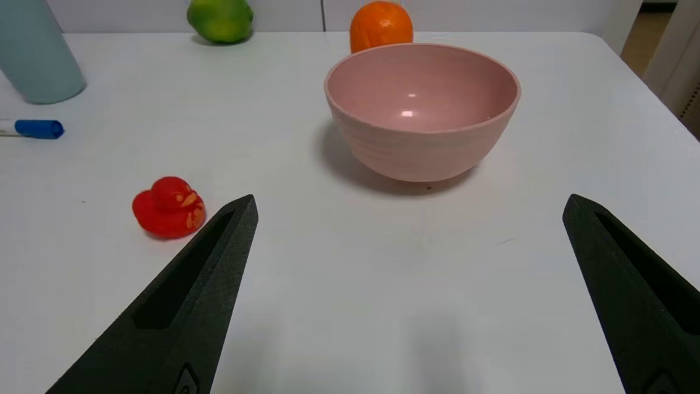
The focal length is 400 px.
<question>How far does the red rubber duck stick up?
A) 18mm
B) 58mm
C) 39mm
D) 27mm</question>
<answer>C)</answer>
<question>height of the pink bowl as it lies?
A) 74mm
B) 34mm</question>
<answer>A)</answer>
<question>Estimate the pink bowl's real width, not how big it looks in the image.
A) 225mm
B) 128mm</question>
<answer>B)</answer>
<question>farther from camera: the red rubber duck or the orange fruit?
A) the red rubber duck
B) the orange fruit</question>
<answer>B)</answer>
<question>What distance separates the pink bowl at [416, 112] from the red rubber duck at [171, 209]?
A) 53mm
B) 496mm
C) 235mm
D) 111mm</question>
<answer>C)</answer>
